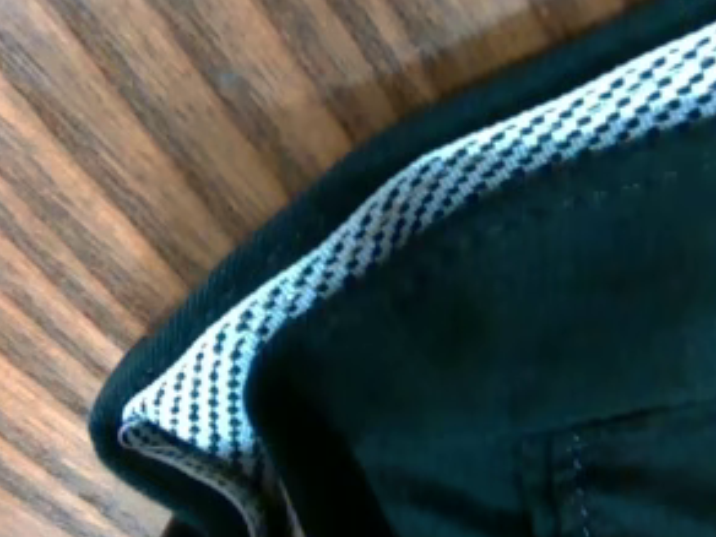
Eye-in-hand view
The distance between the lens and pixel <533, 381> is 9.0 cm.
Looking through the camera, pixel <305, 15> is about 6.2 cm away.
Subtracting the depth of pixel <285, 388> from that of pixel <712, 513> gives 2.1 cm.
